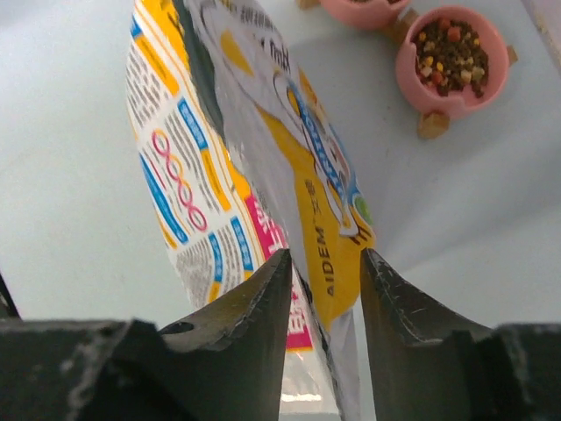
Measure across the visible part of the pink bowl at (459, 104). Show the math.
Physical size ≈ 13.4 cm
Opposite edges: (399, 87), (501, 37)
Apparent size = √((501 - 399)² + (87 - 37)²) = 114 px
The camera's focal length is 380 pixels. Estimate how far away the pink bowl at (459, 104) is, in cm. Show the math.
Distance = focal length · physical size / apparent size = 380 · 13.4 / 114 = 44.7 cm
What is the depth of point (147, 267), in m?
0.399
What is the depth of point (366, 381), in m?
0.421
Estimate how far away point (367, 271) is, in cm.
12.0
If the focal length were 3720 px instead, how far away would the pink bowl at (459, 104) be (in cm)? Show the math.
Distance = focal length · physical size / apparent size = 3720 · 13.4 / 114 = 437.3 cm
